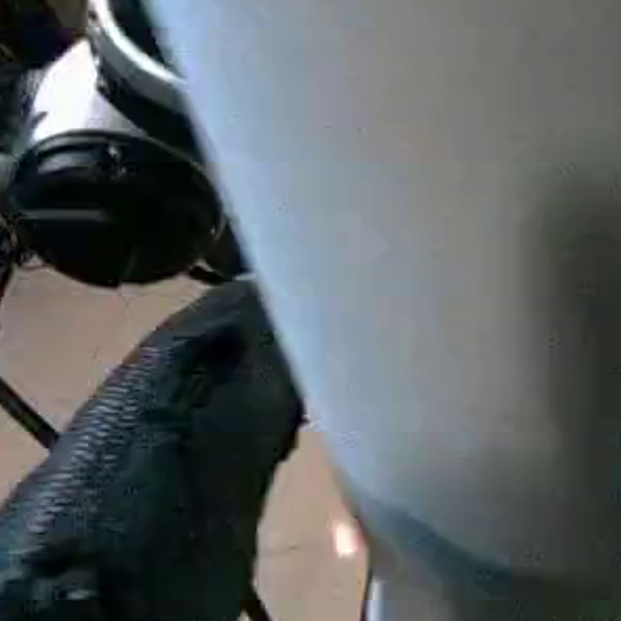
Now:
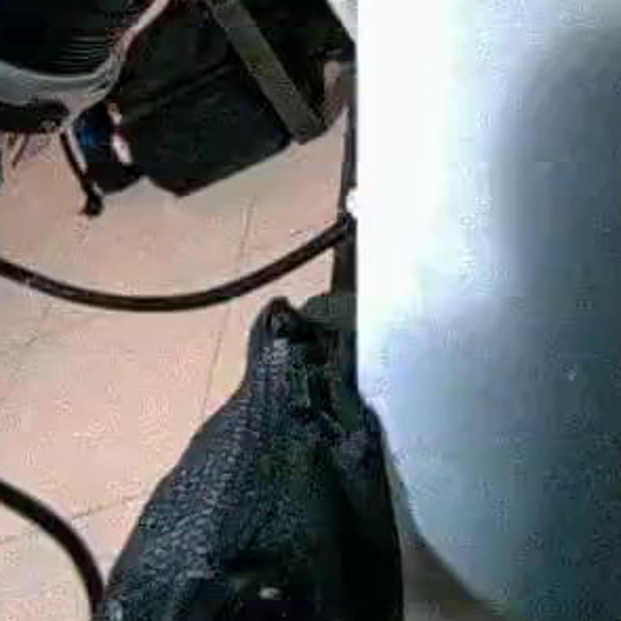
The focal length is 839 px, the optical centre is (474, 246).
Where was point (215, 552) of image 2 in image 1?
on the gripper
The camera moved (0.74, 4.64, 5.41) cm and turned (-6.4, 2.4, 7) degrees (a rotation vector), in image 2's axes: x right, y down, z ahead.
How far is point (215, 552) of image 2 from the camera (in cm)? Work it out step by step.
In image 1: it moves with the camera, so can't triangulate
Depth ≈ 6.2 cm
